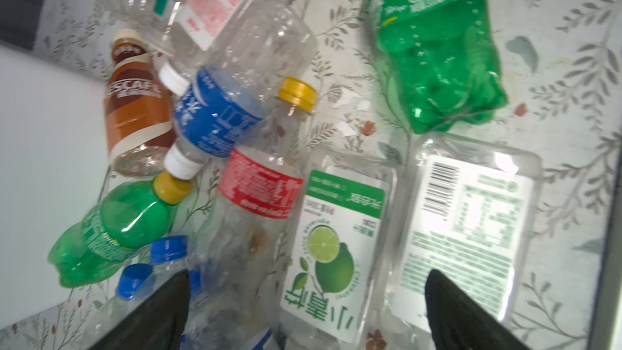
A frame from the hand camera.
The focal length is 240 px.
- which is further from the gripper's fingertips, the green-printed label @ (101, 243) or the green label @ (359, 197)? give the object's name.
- The green-printed label
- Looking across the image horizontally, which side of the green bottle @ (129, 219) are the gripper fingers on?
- Right
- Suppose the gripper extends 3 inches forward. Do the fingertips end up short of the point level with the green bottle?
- Yes
